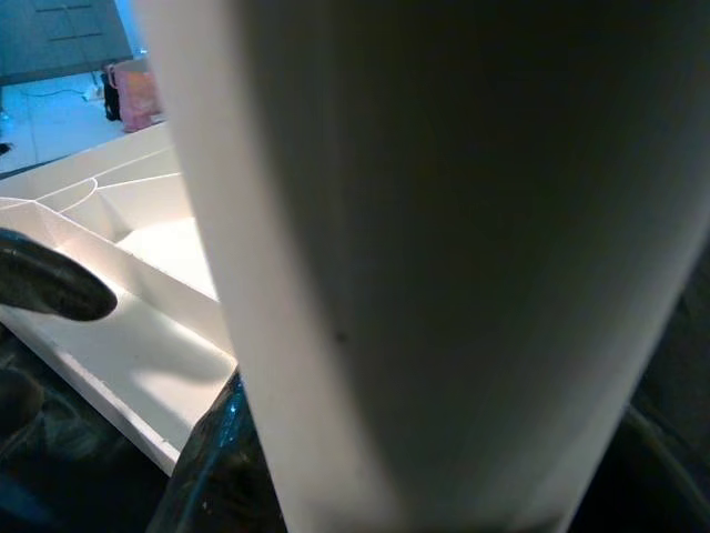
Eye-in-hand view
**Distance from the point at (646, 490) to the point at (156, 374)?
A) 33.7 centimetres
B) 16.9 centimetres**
B

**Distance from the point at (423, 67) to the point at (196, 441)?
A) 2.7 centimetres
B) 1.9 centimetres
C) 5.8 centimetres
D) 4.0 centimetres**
C

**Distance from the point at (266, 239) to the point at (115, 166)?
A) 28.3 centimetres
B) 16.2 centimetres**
A

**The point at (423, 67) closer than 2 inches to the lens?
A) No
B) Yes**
B

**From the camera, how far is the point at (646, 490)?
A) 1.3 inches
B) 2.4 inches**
B

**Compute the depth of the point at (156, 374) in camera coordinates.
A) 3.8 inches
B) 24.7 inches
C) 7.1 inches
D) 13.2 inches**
C

